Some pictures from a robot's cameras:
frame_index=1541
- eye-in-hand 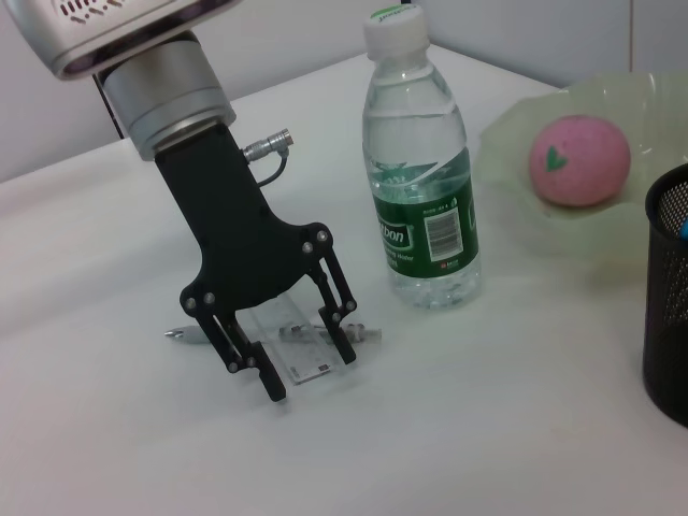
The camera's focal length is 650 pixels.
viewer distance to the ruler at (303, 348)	41 cm
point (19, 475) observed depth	38 cm
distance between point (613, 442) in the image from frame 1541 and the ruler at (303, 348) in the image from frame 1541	19 cm
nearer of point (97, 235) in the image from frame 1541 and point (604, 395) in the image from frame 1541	point (604, 395) in the image from frame 1541
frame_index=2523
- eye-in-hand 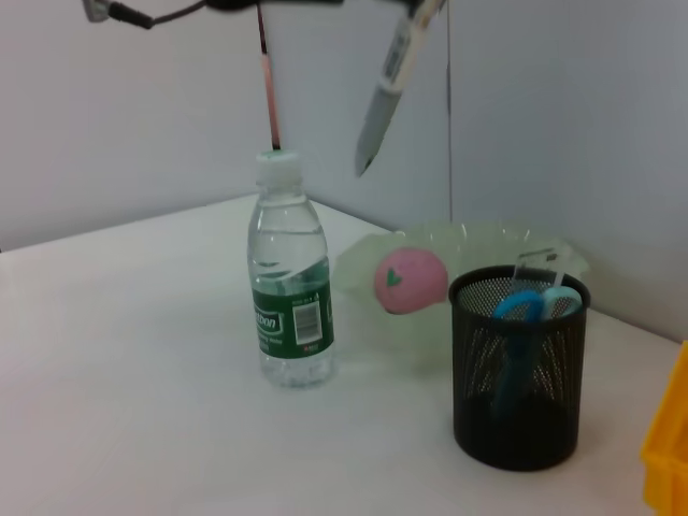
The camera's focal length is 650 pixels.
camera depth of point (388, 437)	44 cm
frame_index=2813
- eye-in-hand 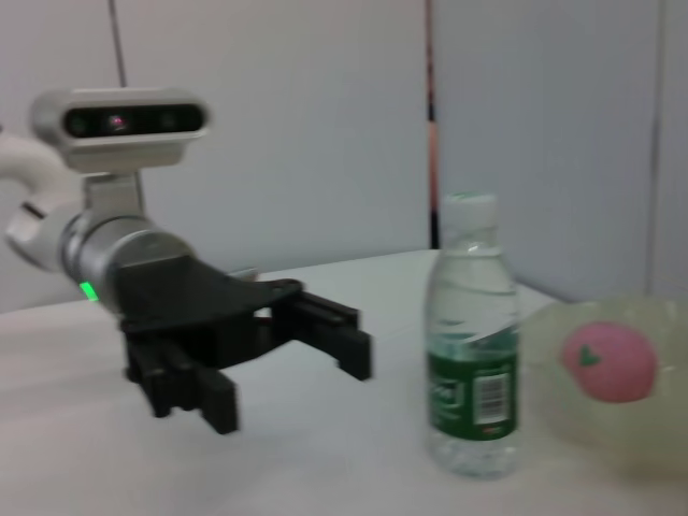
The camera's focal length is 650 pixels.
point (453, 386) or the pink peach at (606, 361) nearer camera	point (453, 386)
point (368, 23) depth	87 cm
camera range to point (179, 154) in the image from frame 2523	95 cm
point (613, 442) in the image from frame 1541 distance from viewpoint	31 cm
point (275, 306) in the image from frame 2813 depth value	37 cm
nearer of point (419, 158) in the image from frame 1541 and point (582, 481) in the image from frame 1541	point (582, 481) in the image from frame 1541
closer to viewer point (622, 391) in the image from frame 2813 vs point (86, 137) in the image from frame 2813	point (86, 137) in the image from frame 2813
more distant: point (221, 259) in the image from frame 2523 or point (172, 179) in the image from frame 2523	point (172, 179) in the image from frame 2523
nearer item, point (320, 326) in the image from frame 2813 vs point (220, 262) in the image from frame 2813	point (320, 326) in the image from frame 2813
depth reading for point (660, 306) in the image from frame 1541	29 cm
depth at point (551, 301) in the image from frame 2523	37 cm
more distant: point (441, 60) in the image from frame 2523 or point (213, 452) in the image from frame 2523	point (441, 60) in the image from frame 2523
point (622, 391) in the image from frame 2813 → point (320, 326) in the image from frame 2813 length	25 cm
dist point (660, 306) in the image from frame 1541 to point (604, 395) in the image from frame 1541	7 cm
